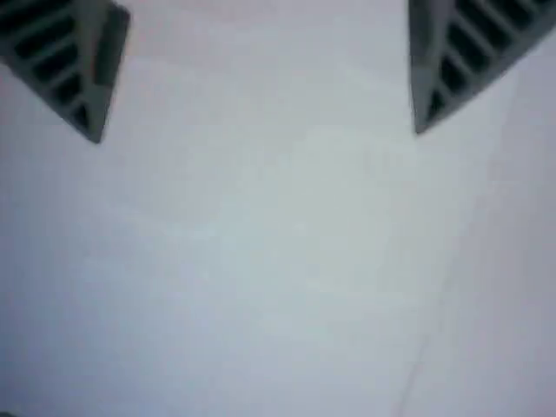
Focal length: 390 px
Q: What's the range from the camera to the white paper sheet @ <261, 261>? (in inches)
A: about 10.8 in
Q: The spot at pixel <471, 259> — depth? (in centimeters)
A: about 28.2 cm
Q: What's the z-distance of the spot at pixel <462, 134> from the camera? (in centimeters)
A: about 30.8 cm
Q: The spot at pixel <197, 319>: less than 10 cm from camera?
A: no
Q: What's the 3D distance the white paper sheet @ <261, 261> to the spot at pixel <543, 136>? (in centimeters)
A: about 24.1 cm
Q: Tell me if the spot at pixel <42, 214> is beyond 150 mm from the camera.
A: yes
